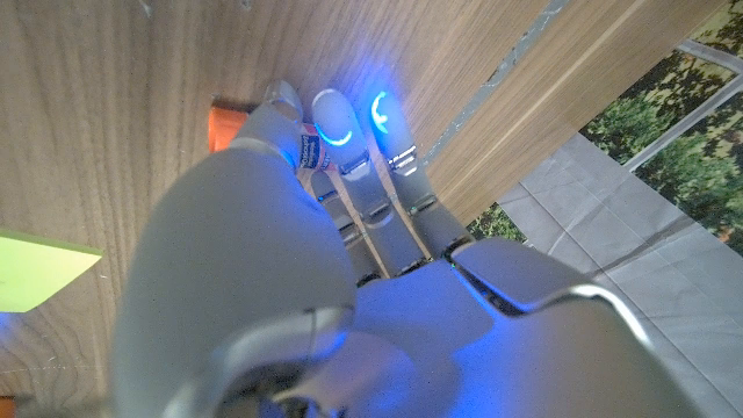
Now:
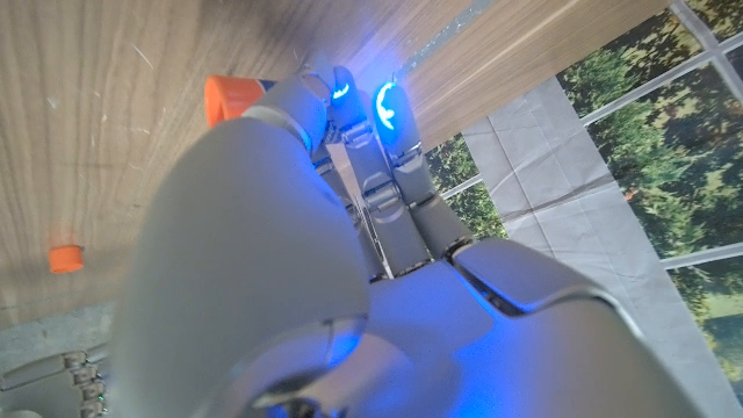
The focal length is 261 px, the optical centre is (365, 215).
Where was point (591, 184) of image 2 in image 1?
[666, 230]
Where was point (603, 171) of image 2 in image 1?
[674, 214]
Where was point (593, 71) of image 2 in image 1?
[619, 119]
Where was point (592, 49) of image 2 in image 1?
[609, 101]
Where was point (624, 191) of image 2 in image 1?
[714, 232]
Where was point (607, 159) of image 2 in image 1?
[675, 200]
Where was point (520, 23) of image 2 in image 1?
[517, 107]
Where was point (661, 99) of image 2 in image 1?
[711, 128]
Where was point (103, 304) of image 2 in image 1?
out of view
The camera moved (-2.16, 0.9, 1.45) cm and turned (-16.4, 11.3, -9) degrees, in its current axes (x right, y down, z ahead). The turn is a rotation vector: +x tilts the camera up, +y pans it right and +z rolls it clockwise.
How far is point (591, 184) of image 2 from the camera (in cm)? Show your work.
Match in image 1: (666, 230)
Lens distortion: small
Corrected for the turn = (666, 230) rotated by (16.4, -11.3, 9) degrees = (568, 194)
Disparity in x = 568 − 591 = -23 px
Pixels from centre = 568 − 365 = 203 px
Depth = (focal length × move right − pixels from centre × move ahead) / disparity = (261 × (-2.16) − 203 × 1.45) / (-23) = (-563.76 − 294.35) / (-23) = -858.11 / (-23) = 37.3 cm
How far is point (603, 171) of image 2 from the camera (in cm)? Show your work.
Match in image 1: (674, 214)
Lens distortion: small
Corrected for the turn = (674, 214) rotated by (16.4, -11.3, 9) degrees = (579, 182)
Disparity in x = 579 − 603 = -24 px
Pixels from centre = 579 − 365 = 214 px
Depth = (focal length × move right − pixels from centre × move ahead) / disparity = (261 × (-2.16) − 214 × 1.45) / (-24) = (-563.76 − 310.3) / (-24) = -874.06 / (-24) = 36.4 cm
